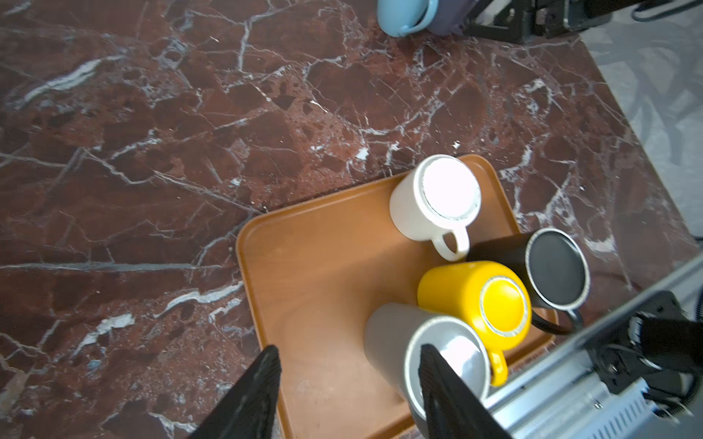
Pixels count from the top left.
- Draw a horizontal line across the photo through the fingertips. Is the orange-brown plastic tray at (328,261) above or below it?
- In the photo, the orange-brown plastic tray at (328,261) is above the fingertips.
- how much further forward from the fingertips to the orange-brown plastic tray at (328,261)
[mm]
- 194 millimetres.
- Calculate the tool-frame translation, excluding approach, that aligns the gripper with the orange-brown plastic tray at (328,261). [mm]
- It's 25 millimetres left and 96 millimetres down.
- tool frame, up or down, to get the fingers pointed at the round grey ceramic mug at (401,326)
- Shift down.
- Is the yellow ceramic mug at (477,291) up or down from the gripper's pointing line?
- Move down.
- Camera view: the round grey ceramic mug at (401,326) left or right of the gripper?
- Right.
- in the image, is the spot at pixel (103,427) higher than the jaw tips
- No.
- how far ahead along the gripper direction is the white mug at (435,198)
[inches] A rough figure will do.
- 7 inches.
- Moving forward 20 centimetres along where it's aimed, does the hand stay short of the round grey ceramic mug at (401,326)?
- No.
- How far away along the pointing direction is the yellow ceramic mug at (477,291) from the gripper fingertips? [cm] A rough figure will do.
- 12 centimetres.
